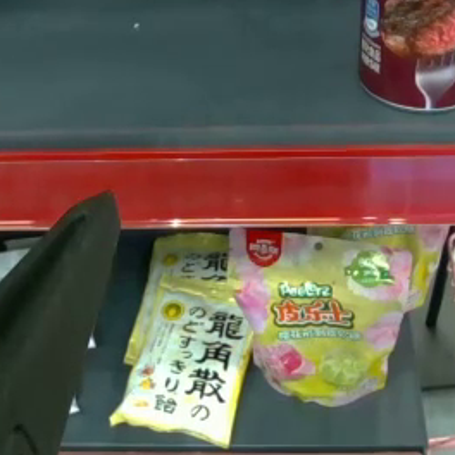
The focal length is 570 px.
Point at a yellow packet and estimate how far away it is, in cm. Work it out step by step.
Location: (323, 288)
Endpoints: (243, 311), (399, 330)
Size in the image = √((399 − 243)² + (330 − 311)²) = 157 px
True size ≈ 15.0 cm
Depth = focal length × true size ÷ size in the image = 570 × 15.0 ÷ 157 = 54.5 cm
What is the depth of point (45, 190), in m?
0.279
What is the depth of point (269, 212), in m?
0.278
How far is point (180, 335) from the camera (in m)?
0.643
